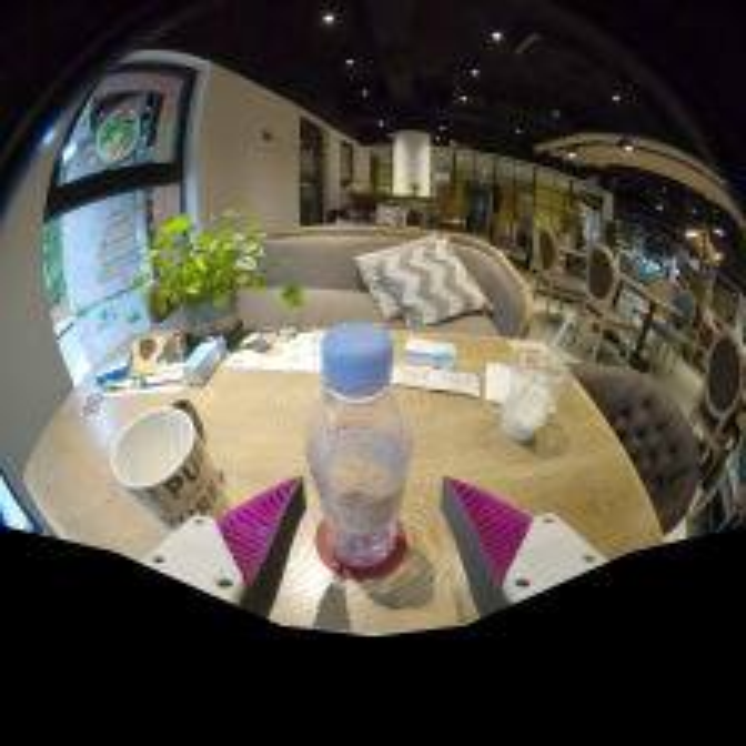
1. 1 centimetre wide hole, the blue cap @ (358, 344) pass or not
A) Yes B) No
B
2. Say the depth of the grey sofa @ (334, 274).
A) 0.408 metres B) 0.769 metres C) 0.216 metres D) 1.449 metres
D
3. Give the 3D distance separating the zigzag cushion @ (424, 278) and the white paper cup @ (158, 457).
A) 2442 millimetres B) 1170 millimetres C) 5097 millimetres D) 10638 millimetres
B
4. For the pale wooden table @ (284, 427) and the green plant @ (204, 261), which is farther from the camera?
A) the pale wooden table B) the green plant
B
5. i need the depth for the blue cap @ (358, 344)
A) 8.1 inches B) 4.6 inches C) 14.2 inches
B
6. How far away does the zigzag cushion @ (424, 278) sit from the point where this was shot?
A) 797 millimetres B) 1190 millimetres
B
